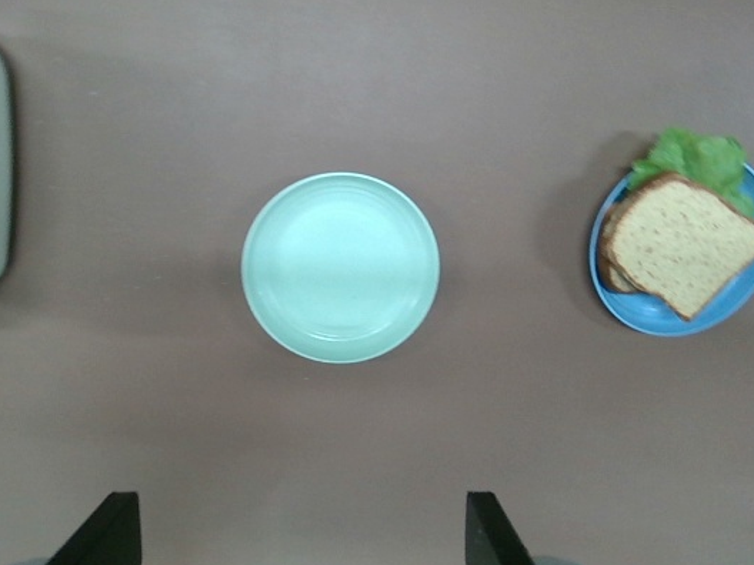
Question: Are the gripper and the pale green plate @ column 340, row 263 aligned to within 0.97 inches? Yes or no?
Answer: no

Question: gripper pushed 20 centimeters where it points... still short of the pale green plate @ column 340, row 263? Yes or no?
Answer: yes

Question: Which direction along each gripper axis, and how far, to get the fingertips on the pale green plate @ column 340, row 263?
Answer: right: 0.4 inches, up: 2.3 inches, forward: 16.7 inches

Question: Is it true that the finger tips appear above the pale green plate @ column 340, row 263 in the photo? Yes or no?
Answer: no

